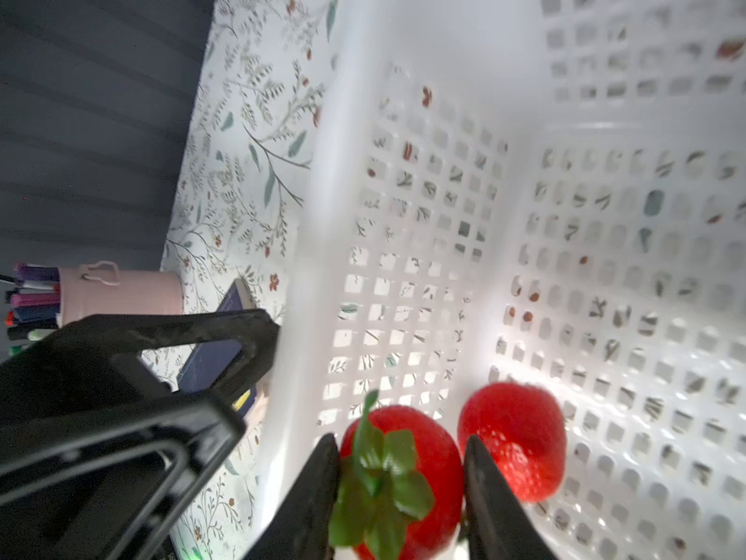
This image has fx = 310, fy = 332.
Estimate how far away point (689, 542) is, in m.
0.13
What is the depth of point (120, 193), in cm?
44.0
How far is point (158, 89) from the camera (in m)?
0.42
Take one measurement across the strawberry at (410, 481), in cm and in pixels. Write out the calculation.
True span ≈ 3.3 cm
Edges: (342, 471), (463, 489)
Span in the image = √((463 − 342)² + (489 − 471)²) = 122 px
